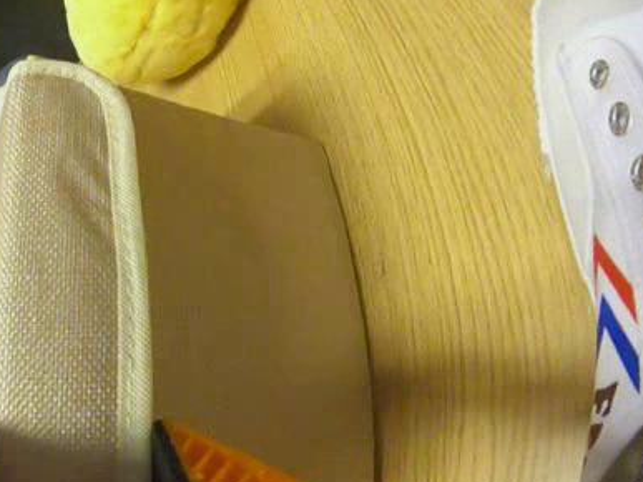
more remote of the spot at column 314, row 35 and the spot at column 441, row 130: the spot at column 314, row 35
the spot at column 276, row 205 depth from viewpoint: 26.4 cm
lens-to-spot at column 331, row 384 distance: 25.0 cm
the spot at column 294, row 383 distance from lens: 23.2 cm
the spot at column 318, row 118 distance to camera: 31.9 cm
